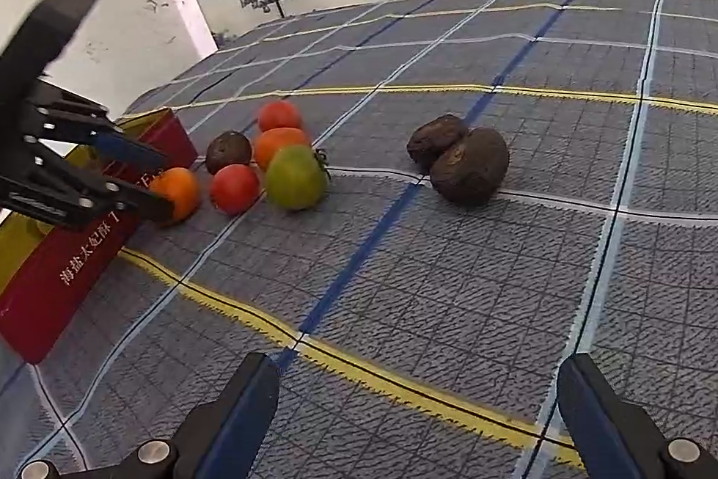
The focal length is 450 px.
Q1. If this photo were flipped left to right, would the orange-red tomato at pixel 234,187 appear to the right or left of the dark brown fruit at pixel 470,170?
A1. right

Q2. Between the orange-red tomato at pixel 234,187 and the dark wrinkled fruit at pixel 441,133, which has the smaller pixel column number, counting from the image's left edge: the dark wrinkled fruit at pixel 441,133 or the orange-red tomato at pixel 234,187?
A2. the orange-red tomato

